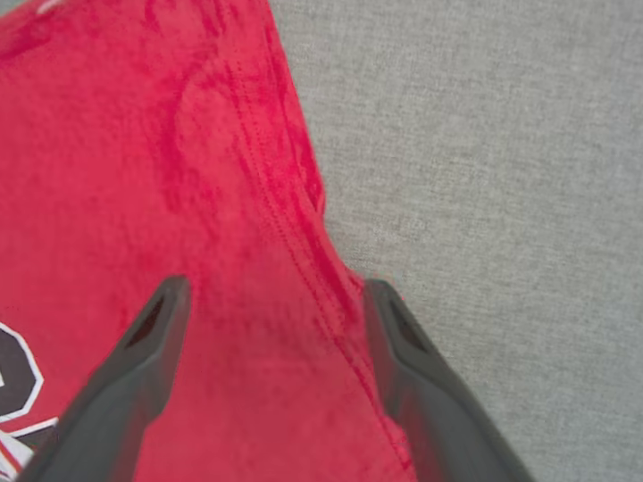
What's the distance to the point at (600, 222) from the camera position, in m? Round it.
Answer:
0.19 metres
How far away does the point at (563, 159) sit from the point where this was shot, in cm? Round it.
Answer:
19 centimetres
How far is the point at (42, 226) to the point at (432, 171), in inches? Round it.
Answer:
6 inches
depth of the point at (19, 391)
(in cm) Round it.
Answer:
16 centimetres
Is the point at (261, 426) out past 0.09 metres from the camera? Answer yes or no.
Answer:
Yes
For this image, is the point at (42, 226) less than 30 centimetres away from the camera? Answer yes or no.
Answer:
Yes
